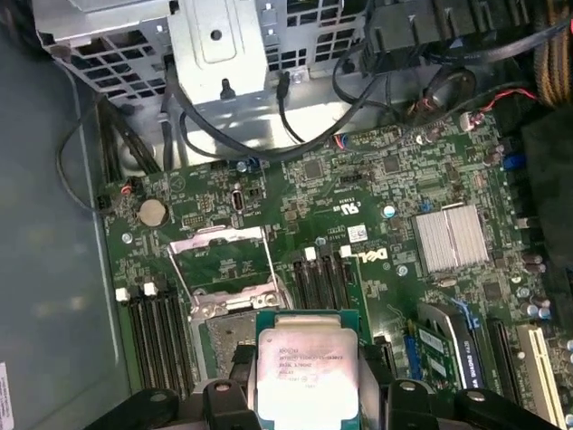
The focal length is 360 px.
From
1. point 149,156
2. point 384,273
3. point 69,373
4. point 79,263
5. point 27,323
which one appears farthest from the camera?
point 149,156

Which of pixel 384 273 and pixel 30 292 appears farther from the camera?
pixel 384 273

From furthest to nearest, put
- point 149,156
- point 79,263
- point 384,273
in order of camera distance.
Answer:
point 149,156 → point 384,273 → point 79,263

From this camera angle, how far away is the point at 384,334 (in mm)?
258

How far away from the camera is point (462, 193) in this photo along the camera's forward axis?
10.43 inches

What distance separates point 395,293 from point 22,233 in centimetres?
23.5

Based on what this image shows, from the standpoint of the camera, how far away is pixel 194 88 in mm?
191

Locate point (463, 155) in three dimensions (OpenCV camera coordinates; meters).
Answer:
(0.133, -0.045, 0.268)

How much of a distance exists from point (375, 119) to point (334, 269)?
0.123 m

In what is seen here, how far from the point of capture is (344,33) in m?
0.248

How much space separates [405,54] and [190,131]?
168 millimetres

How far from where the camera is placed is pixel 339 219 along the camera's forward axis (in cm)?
26.5

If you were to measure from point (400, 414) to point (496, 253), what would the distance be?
208 mm

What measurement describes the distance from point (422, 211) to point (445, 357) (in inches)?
4.21

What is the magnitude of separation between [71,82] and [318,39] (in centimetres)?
18.6

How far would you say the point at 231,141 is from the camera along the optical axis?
8.86 inches

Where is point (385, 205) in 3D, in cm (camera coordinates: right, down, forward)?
(7.3, -0.7, 26.5)

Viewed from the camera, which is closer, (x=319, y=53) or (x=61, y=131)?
(x=61, y=131)

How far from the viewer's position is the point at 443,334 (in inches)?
8.02

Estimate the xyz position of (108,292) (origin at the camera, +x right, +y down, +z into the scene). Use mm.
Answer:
(-129, 56, 257)

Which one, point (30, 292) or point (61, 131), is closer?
point (30, 292)

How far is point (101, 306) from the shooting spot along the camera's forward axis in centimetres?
24.7

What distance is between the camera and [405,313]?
0.259 m
